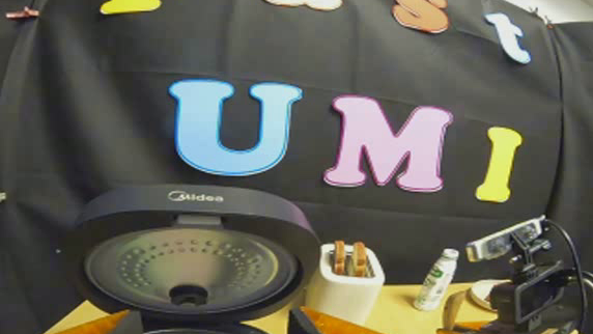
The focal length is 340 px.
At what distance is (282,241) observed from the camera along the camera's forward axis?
0.873 feet

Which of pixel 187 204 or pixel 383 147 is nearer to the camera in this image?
pixel 187 204

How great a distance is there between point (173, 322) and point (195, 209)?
234 mm

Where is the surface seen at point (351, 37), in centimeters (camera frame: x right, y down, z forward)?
(16.7, -39.2, 83.2)

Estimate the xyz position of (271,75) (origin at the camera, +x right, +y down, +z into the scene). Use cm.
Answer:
(-5.7, -26.8, 82.2)

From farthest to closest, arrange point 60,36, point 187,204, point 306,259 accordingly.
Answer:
point 60,36, point 306,259, point 187,204

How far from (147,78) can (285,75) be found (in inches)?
14.13

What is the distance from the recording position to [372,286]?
592mm

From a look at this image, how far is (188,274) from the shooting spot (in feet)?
1.027

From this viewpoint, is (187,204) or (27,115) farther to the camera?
(27,115)

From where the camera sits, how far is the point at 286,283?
33.1 centimetres

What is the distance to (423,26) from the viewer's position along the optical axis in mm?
834

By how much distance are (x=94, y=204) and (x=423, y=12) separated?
0.984 m

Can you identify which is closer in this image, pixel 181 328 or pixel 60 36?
pixel 181 328

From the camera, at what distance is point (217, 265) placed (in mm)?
312

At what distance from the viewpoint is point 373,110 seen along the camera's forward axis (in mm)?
848

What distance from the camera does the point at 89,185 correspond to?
0.763m

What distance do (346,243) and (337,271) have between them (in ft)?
0.853

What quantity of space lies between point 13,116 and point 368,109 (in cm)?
98.6

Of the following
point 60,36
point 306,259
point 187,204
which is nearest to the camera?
point 187,204

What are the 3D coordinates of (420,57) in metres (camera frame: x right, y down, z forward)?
(0.364, -0.342, 0.843)

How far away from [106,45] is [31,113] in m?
0.314

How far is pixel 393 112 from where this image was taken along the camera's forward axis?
0.854 metres
